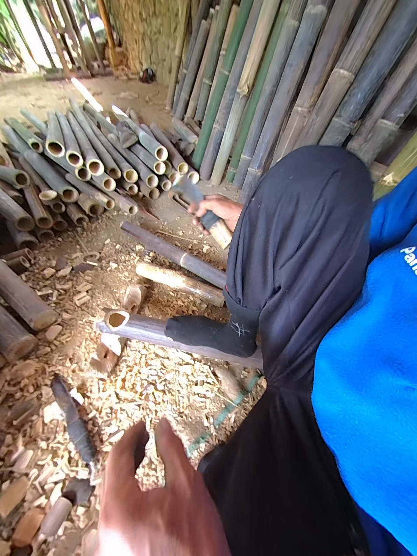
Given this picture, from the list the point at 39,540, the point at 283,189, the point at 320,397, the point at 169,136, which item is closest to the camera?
the point at 283,189

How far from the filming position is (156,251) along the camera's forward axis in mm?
806

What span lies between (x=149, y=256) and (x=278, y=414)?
2.275 feet

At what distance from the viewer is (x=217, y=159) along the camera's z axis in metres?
1.047

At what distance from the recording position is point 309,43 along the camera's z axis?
64.8 centimetres

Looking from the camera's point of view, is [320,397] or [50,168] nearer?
[320,397]

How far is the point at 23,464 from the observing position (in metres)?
0.444

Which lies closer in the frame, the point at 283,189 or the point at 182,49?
the point at 283,189

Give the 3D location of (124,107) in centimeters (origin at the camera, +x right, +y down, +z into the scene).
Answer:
(-84.4, -171.4, 195.2)

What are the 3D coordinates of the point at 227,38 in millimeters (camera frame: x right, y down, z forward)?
(122, -1535, 1246)

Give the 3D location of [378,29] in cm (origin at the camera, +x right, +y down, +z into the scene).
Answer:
(47.0, -68.9, 53.8)

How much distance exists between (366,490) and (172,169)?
1228 mm

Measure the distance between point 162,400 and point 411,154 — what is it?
975mm

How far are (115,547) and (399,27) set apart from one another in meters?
1.060

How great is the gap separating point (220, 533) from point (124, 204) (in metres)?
0.970

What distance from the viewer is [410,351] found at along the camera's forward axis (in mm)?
174

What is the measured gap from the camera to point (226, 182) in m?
1.167

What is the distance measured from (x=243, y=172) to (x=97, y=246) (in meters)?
0.803

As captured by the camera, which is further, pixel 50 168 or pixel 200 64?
pixel 200 64

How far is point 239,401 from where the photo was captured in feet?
1.739

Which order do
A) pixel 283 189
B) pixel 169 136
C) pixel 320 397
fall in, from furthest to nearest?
1. pixel 169 136
2. pixel 320 397
3. pixel 283 189

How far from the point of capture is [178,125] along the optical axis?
1406 mm

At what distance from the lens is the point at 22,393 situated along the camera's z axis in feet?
1.727
